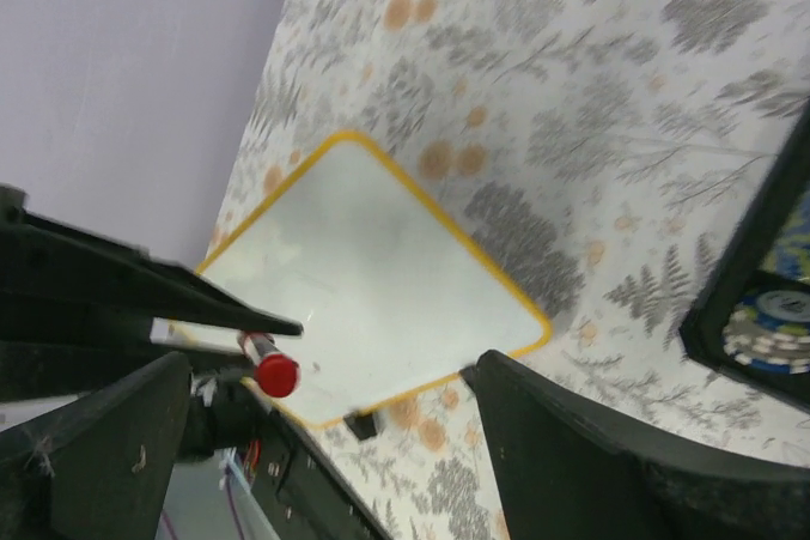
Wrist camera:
Is the target, the red marker, left or right of where the fingers are?
=> left
What is the remaining forward travel for the fingers to reach the red marker (cm)?
=> roughly 3.7 cm
